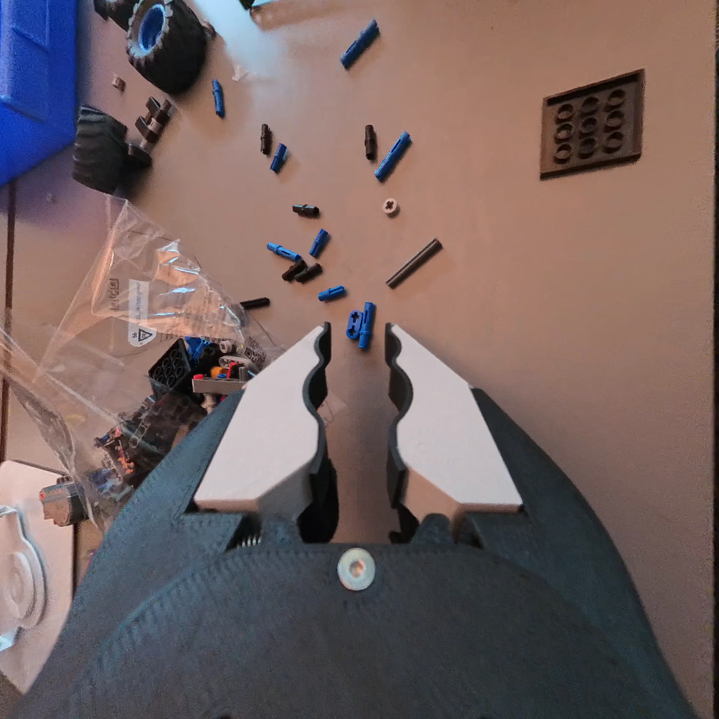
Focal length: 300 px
Find the distance between the blue bin at (35, 85) and the camera.
=> roughly 0.255m
Please report the distance between the lens and the dark studded plate at (591, 124).
=> roughly 0.120m
which of the spot at (29, 380) and the spot at (519, 93) does the camera see from farther away
=> the spot at (29, 380)
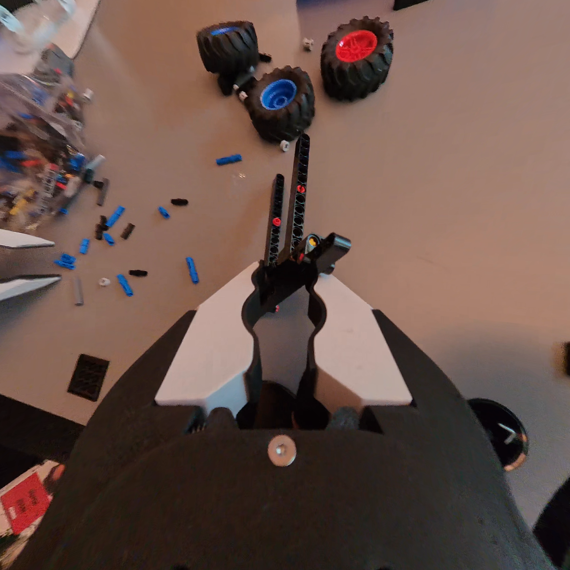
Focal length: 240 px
Find the distance between the red hub at (356, 57) and the camera.
=> roughly 0.183m
Please report the distance between the lens and the black beam assembly at (296, 215).
=> roughly 0.138m
which of the yellow pin at (312, 242) and the spot at (423, 355) does the camera see from farther away
=> the yellow pin at (312, 242)
